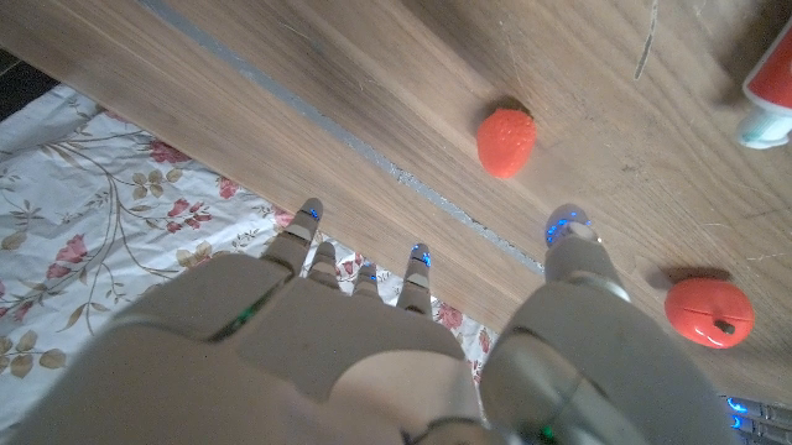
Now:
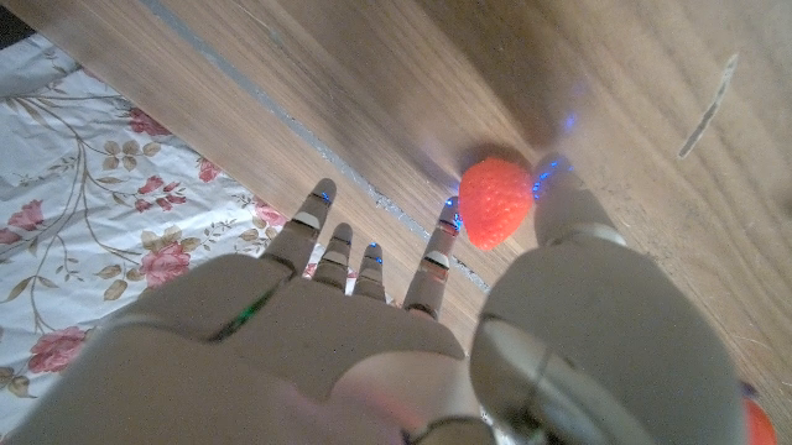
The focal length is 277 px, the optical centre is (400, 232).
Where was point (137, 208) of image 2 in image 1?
[169, 230]
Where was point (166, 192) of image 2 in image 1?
[193, 212]
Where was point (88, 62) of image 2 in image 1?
[112, 102]
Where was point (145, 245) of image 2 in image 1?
[181, 262]
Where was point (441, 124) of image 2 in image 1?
[456, 92]
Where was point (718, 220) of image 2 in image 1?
[670, 123]
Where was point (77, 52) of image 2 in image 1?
[100, 94]
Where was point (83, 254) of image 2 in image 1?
[127, 277]
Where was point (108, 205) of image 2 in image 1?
[143, 231]
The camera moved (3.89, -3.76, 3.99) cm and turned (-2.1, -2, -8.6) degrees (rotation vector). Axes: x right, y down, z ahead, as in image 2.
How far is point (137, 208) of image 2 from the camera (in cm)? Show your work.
In image 1: (169, 230)
Lens distortion: small
With the camera's turn undone = (169, 230) rotated by (2.1, 2, 8.6) degrees = (188, 187)
Disparity in x = 188 − 137 = 51 px
Pixels from centre = 188 − 400 = -212 px
Depth = (focal length × move right − pixels from centre × move ahead) / disparity = (277 × 3.89 − (-212) × 3.99) / 51 = (1077.53 − (-845.88)) / 51 = 1923.41 / 51 = 37.7 cm
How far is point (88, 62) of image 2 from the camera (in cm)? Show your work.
In image 1: (112, 102)
Lens distortion: small, but non-square pixels can throw off triangulation
Depth ≈ 34.7 cm
